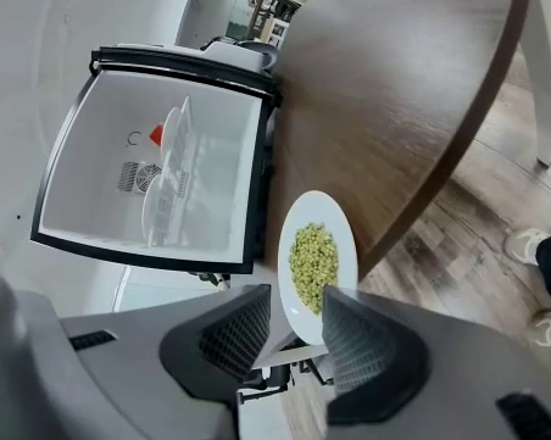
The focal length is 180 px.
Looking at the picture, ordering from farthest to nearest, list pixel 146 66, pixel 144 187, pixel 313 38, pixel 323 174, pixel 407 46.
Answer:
pixel 144 187, pixel 146 66, pixel 313 38, pixel 323 174, pixel 407 46

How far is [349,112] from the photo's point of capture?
0.155m

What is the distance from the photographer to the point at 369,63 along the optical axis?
0.124 metres

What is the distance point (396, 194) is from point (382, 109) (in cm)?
7.2

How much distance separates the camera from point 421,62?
75mm

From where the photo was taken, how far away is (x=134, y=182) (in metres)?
0.479

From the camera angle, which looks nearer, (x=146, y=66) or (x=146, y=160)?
(x=146, y=66)

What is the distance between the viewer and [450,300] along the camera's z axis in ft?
1.808

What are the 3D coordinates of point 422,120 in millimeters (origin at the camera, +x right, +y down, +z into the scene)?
(90, -60, 82)

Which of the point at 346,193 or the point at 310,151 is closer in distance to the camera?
the point at 346,193

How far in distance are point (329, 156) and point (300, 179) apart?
0.234 ft

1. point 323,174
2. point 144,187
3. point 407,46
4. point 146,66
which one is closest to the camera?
point 407,46

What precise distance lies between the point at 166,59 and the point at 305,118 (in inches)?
14.12

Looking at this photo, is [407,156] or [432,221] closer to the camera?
[407,156]

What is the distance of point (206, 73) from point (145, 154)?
31.2 cm

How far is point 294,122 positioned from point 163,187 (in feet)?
0.982

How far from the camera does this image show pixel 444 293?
1.908ft

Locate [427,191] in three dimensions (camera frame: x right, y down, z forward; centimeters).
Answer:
(9.1, -1.5, 8.9)

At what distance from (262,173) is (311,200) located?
9.04 inches

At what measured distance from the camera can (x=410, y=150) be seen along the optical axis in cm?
9.2

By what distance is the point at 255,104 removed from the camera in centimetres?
40.4

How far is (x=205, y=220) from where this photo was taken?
0.537m

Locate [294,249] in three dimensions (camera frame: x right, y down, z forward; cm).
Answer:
(2.1, 3.4, 21.1)
